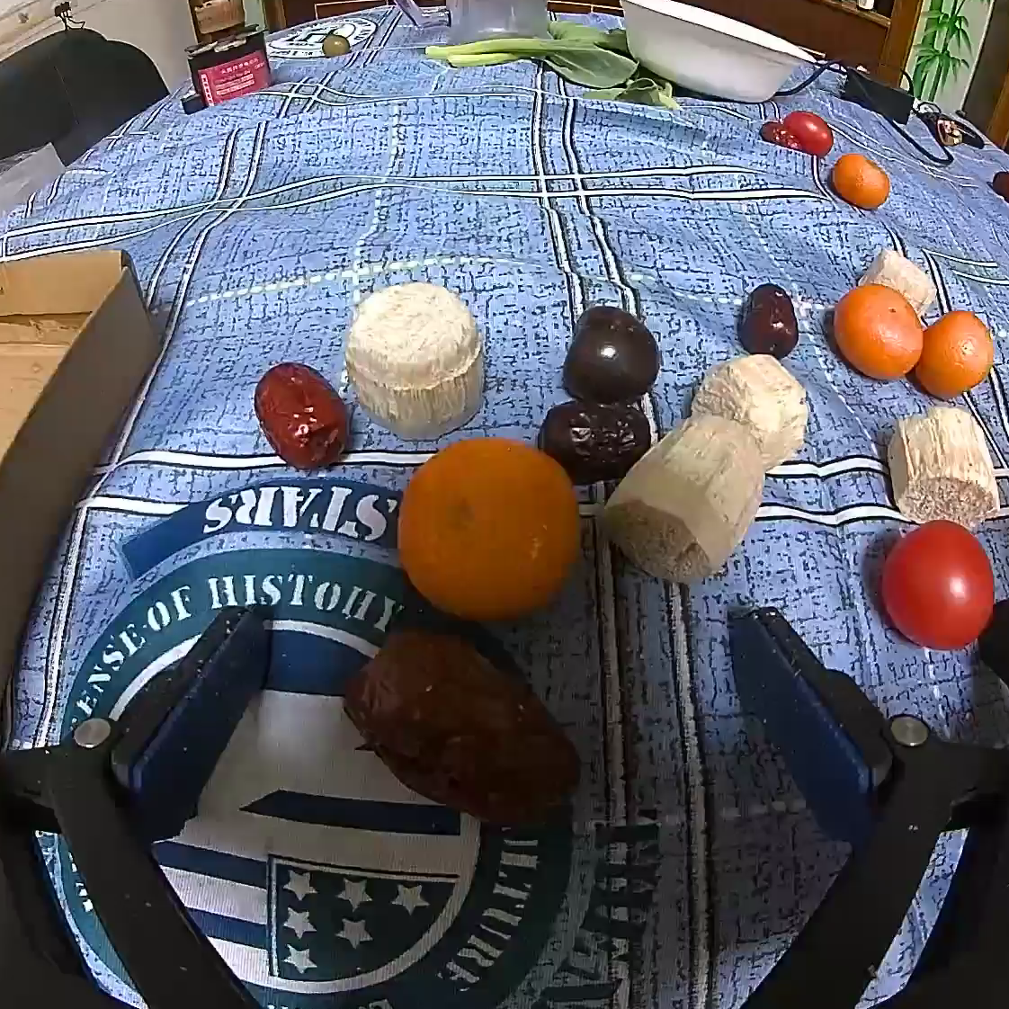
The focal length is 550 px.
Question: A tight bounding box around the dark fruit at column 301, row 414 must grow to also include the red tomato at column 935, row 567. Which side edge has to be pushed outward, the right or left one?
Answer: Right

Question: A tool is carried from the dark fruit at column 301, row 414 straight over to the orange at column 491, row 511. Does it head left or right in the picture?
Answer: Right

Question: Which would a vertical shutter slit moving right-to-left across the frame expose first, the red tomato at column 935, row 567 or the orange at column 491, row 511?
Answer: The red tomato

